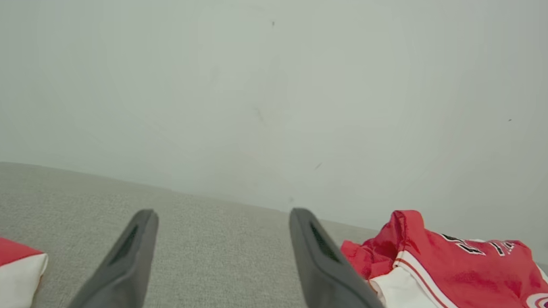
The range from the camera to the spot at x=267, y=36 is 23.9 in.
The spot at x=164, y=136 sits 24.6 in from the camera.
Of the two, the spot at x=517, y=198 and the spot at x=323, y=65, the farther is the spot at x=517, y=198.
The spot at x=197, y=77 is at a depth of 23.7 in.
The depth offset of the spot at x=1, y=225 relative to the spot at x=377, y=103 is -17.9 in.
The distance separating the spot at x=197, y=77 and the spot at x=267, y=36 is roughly 5.7 in.
